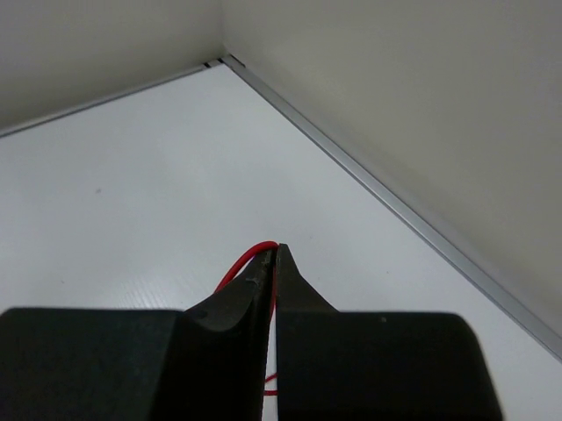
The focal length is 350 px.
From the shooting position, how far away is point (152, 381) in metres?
0.030

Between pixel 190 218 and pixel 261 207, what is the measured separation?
8.6cm

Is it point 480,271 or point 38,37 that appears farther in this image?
point 38,37

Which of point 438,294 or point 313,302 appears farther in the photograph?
point 438,294

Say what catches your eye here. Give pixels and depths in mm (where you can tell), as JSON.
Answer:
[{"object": "metal strip", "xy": [386, 193], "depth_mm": 468}, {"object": "cable", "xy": [244, 261]}]

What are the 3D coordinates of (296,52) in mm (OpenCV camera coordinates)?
(11, -226, 498)

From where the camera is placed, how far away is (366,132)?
1.541 ft

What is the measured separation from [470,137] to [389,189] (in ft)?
0.481

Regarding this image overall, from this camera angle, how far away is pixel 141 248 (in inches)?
14.97

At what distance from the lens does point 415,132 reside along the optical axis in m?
0.405

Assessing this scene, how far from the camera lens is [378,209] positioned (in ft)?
1.473

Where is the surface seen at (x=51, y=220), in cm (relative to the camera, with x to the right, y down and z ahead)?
(-27.0, 1.4, 38.8)

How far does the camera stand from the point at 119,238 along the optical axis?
0.385 m

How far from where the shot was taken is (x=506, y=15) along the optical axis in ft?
0.905

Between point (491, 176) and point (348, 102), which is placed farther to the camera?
point (348, 102)

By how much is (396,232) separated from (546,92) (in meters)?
0.211

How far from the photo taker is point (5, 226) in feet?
1.238

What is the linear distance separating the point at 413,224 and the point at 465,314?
0.122 meters
